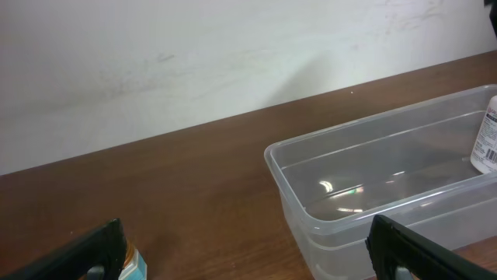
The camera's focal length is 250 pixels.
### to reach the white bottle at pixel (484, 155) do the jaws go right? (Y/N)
Y.

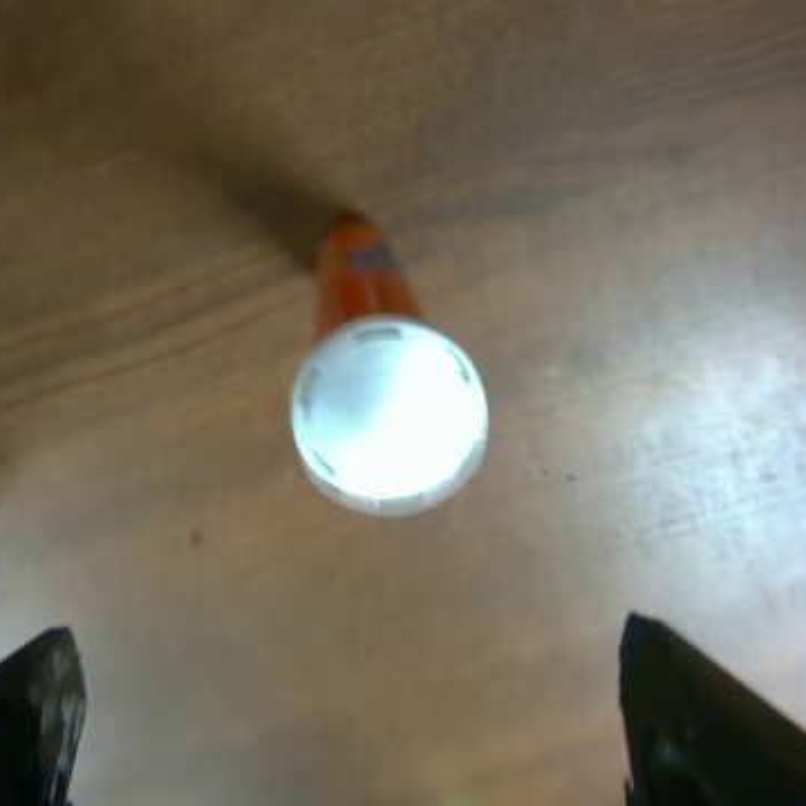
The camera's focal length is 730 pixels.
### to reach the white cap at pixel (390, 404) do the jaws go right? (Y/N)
Y.

